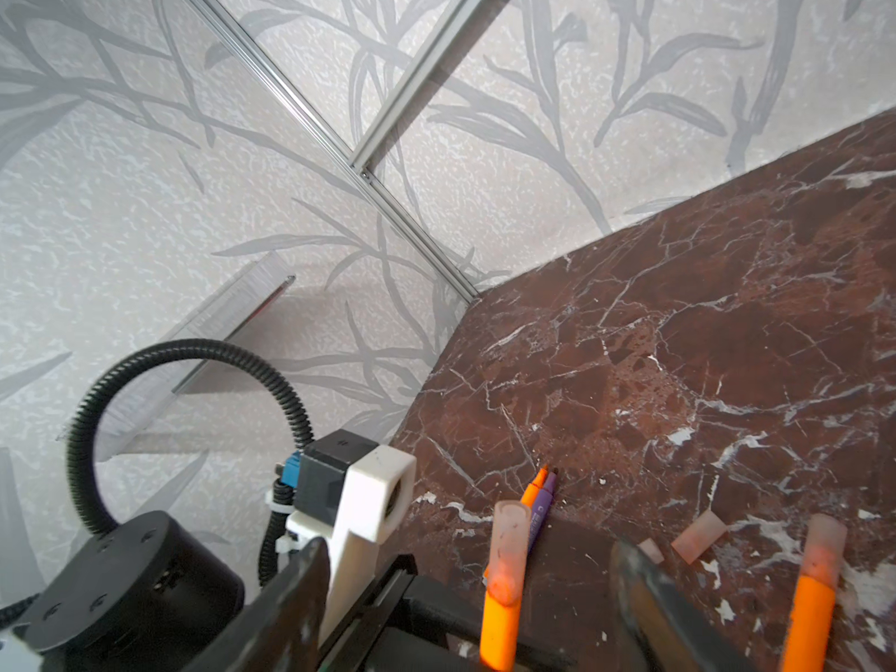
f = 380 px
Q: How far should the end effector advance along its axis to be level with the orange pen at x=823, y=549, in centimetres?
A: Something like 7.4cm.
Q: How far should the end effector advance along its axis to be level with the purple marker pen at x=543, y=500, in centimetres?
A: Something like 20.3cm.
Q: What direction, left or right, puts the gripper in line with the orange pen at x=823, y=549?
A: Right, that's it.
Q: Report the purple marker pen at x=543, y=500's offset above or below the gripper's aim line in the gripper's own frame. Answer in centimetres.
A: It's 21.3cm down.
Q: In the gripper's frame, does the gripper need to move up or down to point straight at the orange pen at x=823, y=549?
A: Go down.
